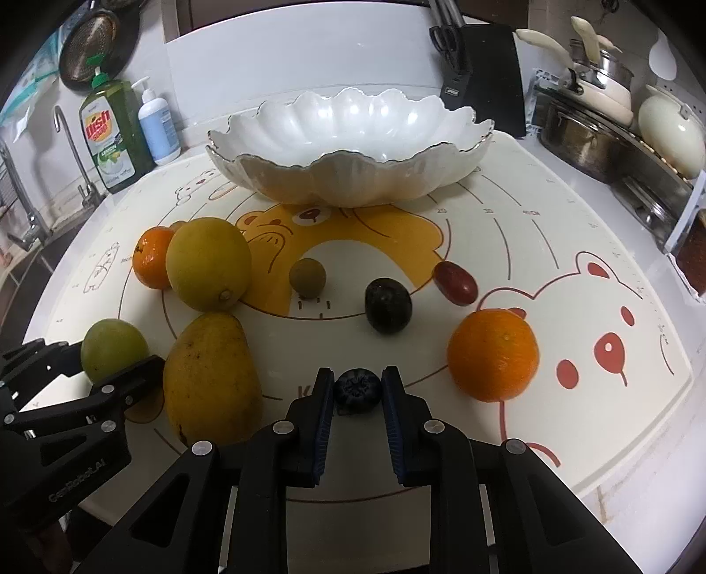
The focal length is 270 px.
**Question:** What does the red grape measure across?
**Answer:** Approx. 20 millimeters

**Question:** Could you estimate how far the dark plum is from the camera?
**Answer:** Approx. 136 millimeters

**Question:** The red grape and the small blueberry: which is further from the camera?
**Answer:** The red grape

